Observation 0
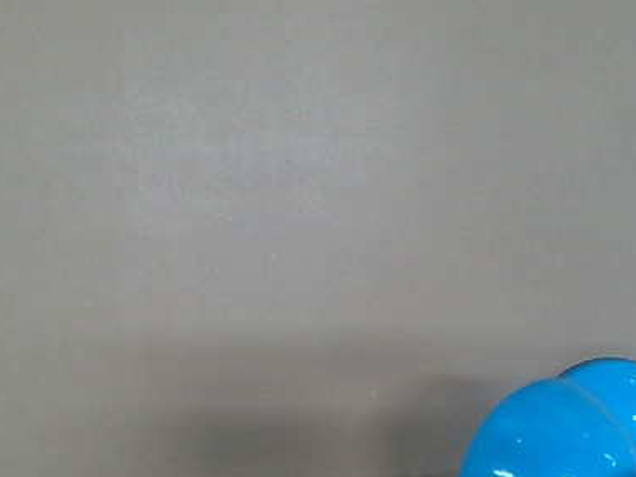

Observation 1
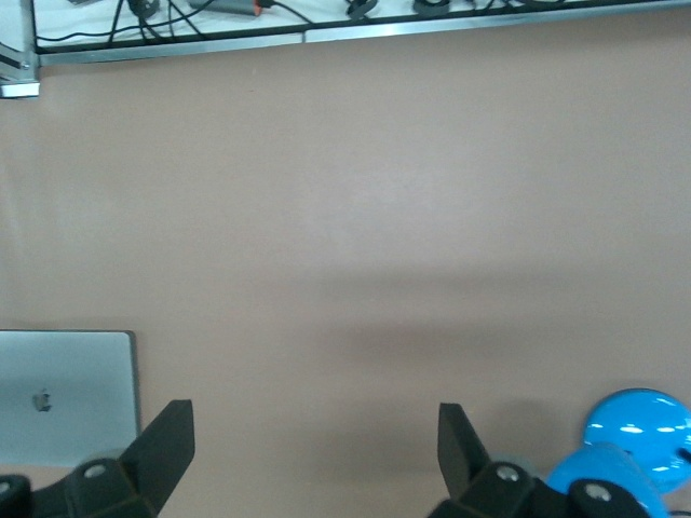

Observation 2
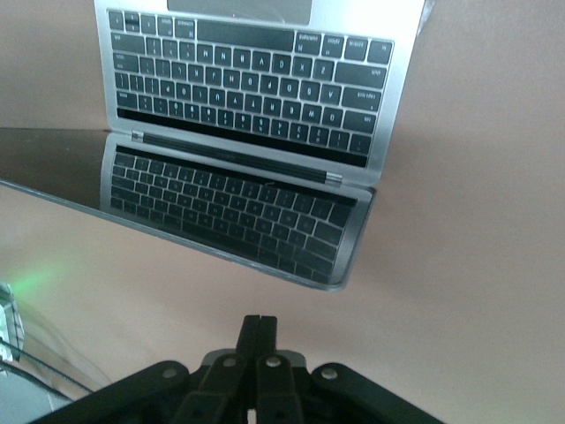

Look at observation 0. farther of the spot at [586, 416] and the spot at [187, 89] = The spot at [187, 89].
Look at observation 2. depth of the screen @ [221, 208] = 24.4 cm.
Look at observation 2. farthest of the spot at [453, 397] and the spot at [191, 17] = The spot at [453, 397].
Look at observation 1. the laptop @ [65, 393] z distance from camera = 62.7 cm.
